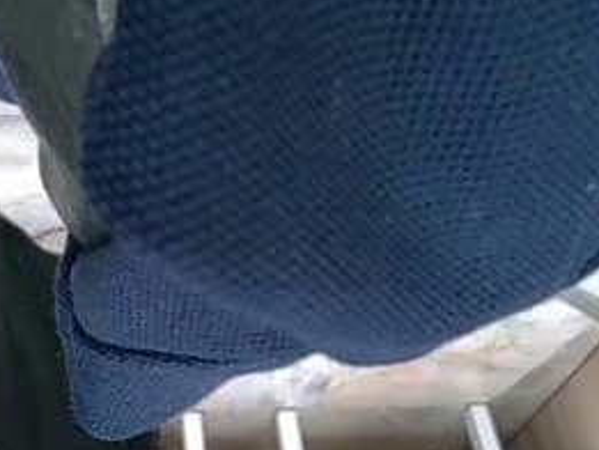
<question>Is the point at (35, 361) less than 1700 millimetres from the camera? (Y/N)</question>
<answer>Y</answer>
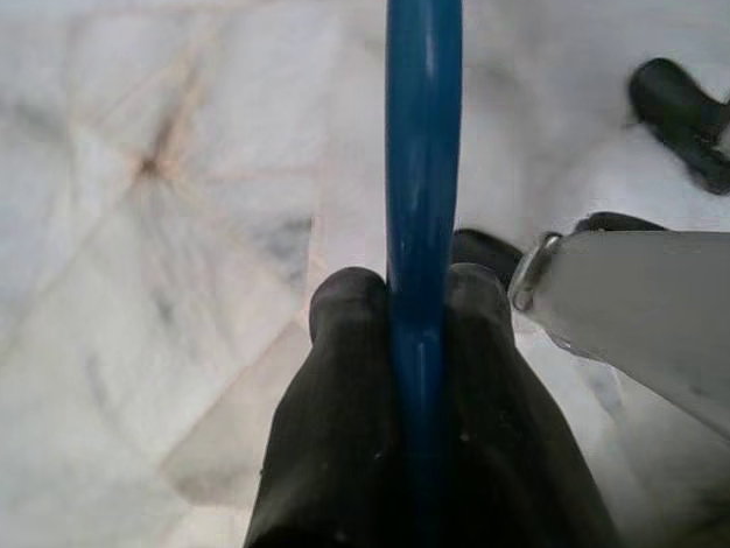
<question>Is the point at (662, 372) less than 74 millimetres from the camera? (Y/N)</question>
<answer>N</answer>
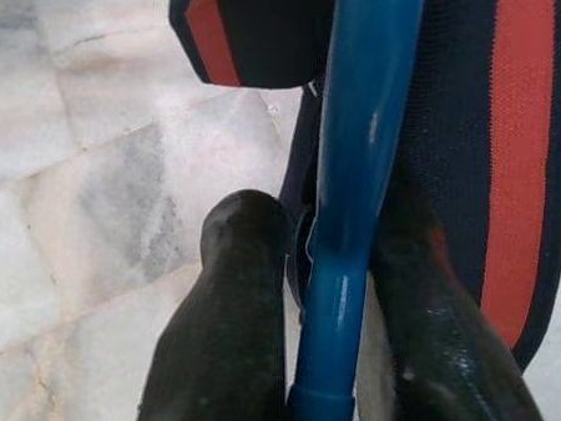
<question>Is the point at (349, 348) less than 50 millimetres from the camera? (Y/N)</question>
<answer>N</answer>
